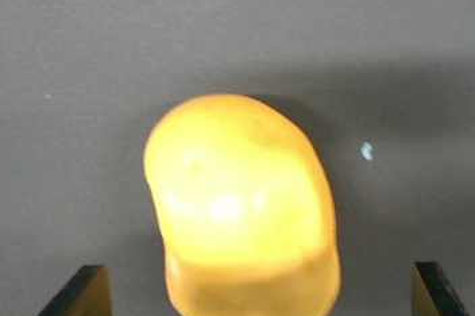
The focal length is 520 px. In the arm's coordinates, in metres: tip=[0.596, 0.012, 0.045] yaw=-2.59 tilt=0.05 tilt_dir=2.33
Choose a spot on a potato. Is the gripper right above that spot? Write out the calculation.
Potato: pixel (243, 224)
Spot straight below the gripper: (262, 298)
Error right in the image ≈ -0.004 m
Error up in the image ≈ 0.026 m
Image right, in the arm's axes = (cos(yaw), sin(yaw)) = (cos(-2.59), sin(-2.59)) = (-0.852, -0.524)
Image up, in the arm's axes = (-sin(yaw), cos(yaw)) = (0.524, -0.852)
Move = error right × image right + error up × image up = -0.004 × (-0.852, -0.524) + 0.026 × (0.524, -0.852) = (0.017, -0.020) m
Target = tip + move = (0.596, 0.012) + (0.017, -0.020) = (0.613, -0.008) m
Length of the move = √(0.017² + (-0.020)²) = 0.026 m
Lined up (within 0.02 m)? 0.026 ≥ 0.02, so no
